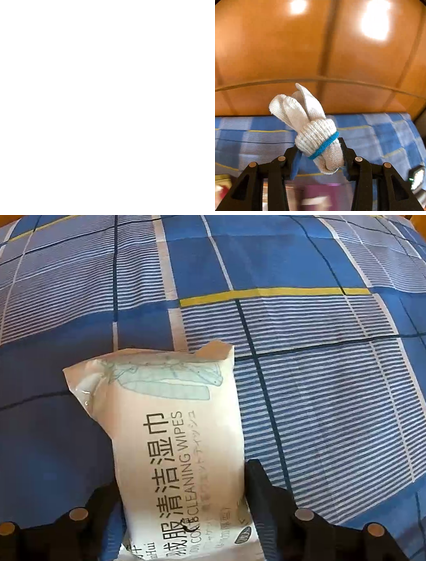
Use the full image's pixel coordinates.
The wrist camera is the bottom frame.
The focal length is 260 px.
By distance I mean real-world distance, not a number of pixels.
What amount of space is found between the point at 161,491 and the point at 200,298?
0.12 m

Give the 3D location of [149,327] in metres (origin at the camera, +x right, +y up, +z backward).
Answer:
(-0.036, 0.035, -0.142)

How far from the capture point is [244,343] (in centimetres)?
14.3

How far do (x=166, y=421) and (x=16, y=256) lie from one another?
0.23 metres

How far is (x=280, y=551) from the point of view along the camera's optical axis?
0.06m

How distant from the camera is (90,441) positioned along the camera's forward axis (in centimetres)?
11.6

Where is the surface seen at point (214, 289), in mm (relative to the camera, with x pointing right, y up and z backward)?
(1, 63, -156)

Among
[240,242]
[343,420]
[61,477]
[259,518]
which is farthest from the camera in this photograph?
[240,242]

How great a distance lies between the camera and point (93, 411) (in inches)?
3.69

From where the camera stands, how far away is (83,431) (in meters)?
0.12

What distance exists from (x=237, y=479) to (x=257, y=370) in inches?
2.51

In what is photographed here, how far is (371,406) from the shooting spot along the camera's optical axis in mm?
136

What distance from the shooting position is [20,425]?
114 millimetres

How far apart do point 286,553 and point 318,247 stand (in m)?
0.22

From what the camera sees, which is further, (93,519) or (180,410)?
(180,410)

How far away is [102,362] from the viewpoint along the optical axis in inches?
3.70

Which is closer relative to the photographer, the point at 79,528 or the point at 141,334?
the point at 79,528

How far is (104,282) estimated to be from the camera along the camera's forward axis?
0.502 ft

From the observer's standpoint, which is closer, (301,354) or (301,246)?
(301,354)

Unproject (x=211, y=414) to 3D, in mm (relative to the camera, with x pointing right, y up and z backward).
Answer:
(-1, -10, -96)

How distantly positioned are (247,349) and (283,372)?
0.077 ft

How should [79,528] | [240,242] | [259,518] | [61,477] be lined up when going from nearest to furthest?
[79,528] < [259,518] < [61,477] < [240,242]
